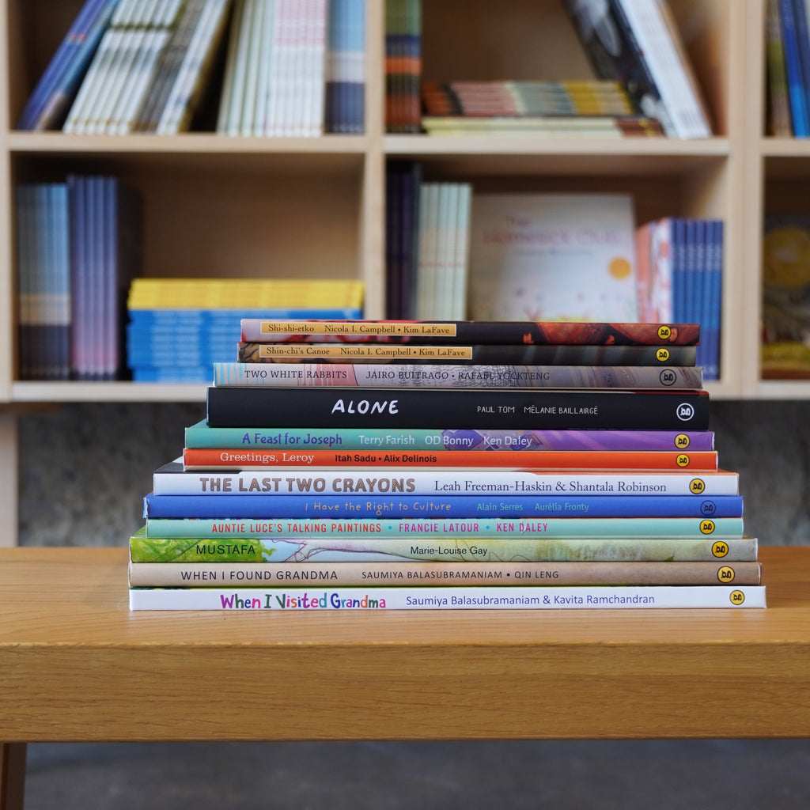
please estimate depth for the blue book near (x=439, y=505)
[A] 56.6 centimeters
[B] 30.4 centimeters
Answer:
A
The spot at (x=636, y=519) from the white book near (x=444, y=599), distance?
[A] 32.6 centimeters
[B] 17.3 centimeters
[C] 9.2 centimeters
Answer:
C
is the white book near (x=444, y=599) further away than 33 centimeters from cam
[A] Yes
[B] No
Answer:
A
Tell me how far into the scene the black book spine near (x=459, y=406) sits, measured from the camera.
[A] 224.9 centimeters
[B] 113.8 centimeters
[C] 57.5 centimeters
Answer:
C
